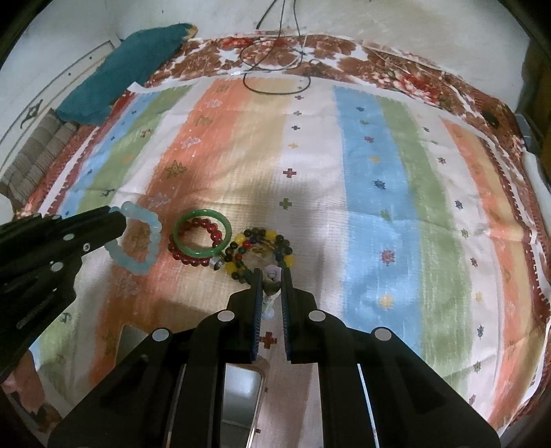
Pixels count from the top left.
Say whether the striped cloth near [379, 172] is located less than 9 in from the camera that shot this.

No.

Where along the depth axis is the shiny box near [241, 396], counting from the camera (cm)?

~12.6 cm.

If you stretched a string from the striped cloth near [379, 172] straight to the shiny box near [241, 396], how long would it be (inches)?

~13.6 in.

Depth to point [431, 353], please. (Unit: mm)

~176 mm.

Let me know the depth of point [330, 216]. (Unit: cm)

~26.9 cm.

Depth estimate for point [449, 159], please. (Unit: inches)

~13.3 in.

